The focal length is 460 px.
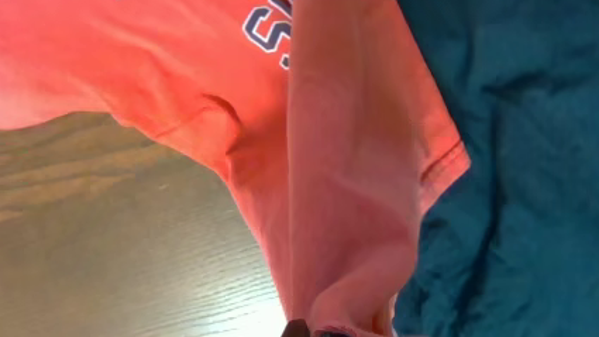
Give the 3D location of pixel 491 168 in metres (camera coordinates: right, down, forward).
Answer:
(0.149, 0.000, 0.351)

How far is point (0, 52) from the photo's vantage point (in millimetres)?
362

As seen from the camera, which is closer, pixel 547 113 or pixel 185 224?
pixel 547 113

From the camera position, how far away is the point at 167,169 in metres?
0.40

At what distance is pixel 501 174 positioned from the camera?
0.34m

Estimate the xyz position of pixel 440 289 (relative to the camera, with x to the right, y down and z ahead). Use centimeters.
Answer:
(11.5, 9.9, 36.5)

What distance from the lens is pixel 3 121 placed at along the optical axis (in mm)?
386

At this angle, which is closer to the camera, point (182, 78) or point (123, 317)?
point (182, 78)

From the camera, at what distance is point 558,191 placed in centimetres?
32.9

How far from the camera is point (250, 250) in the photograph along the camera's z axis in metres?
0.40

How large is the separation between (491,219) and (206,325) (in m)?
0.26

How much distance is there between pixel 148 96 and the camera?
14.20 inches

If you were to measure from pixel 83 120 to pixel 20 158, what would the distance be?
0.07m

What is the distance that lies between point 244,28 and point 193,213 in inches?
6.33

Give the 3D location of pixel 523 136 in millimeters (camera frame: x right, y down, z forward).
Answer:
(167, -24, 335)

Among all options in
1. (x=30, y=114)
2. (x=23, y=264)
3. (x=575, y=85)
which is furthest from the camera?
(x=23, y=264)

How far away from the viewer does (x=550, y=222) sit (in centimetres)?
32.9

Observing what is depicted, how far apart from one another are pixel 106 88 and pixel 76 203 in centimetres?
11.2

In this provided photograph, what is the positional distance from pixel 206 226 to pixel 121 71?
14.3 centimetres

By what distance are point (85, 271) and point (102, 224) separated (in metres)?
0.05

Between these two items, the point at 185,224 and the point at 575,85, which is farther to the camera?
the point at 185,224

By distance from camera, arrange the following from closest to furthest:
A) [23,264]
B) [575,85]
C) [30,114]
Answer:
[575,85] → [30,114] → [23,264]

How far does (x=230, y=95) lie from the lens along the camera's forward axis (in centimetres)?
35.2
